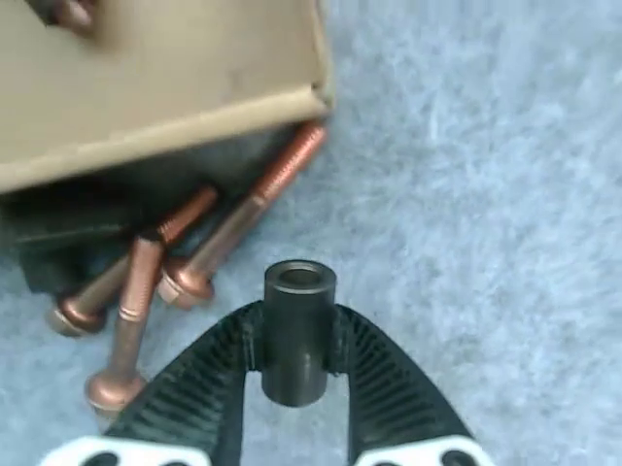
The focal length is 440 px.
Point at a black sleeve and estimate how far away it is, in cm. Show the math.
Pixel: (296, 331)
Opposite edges: (290, 406), (306, 260)
Apparent span = √((306 - 290)² + (406 - 260)²) = 147 px
Real span ≈ 4.0 cm
Depth = focal length · real span / apparent span = 440 · 4.0 / 147 = 12.0 cm
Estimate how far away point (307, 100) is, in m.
0.086
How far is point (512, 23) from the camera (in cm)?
12.5
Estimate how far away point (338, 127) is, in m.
0.137
